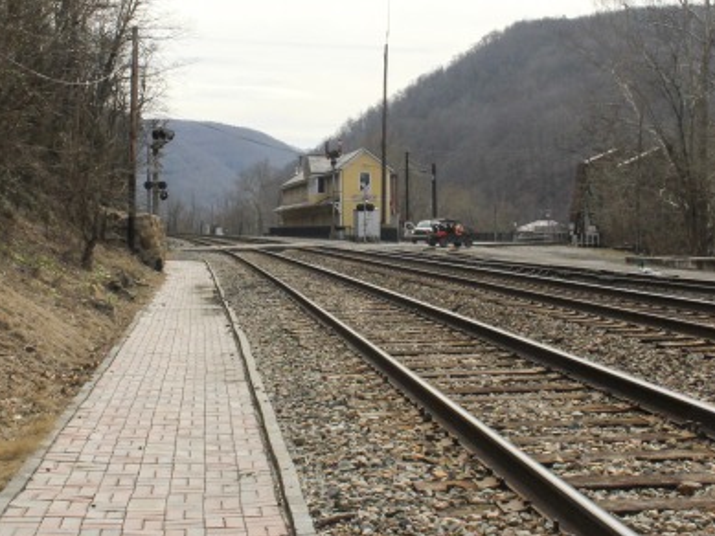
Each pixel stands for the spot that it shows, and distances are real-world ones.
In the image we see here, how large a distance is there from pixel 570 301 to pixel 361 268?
49.8 feet

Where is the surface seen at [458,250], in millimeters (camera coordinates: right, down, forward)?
(4730, -840, 50849)

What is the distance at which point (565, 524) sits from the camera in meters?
5.61

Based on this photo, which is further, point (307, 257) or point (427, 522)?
point (307, 257)

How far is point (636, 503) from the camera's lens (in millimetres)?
5940

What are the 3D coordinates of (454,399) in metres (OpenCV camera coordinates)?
(0.84, 1.14, 9.48)

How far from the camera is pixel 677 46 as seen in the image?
45.3m

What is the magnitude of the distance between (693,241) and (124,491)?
135ft

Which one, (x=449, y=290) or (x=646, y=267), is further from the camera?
(x=646, y=267)

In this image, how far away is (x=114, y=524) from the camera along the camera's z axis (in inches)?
230

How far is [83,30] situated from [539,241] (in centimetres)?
5362

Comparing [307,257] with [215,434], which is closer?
[215,434]

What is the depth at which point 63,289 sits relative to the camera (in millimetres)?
18318

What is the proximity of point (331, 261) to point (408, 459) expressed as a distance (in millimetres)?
31293

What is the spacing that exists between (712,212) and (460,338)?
36.9m

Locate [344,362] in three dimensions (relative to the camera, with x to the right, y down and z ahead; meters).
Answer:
(-0.15, 1.06, 12.28)

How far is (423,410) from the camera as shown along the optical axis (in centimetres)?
906

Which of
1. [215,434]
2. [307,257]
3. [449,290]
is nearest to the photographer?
[215,434]

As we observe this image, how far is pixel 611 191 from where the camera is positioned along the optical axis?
177 feet

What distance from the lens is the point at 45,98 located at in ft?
73.5

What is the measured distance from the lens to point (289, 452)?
775 centimetres

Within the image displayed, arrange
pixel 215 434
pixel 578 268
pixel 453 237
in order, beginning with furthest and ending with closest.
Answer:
1. pixel 453 237
2. pixel 578 268
3. pixel 215 434

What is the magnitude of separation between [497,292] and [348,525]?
51.6ft
